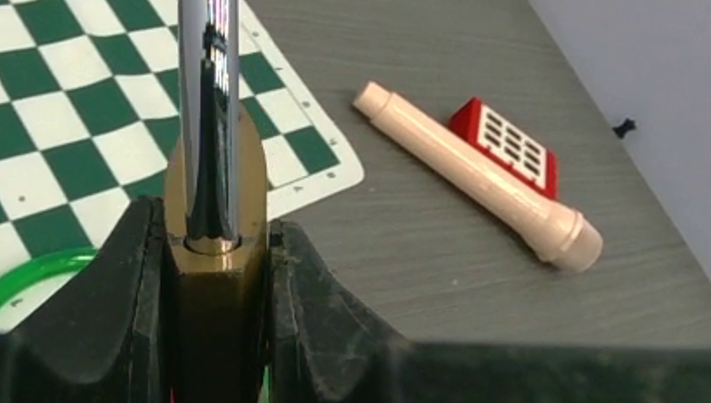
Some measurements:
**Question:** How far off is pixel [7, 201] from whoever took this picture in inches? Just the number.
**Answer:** 15.3

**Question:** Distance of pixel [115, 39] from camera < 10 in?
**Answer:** No

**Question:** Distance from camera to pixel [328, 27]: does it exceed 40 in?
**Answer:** No

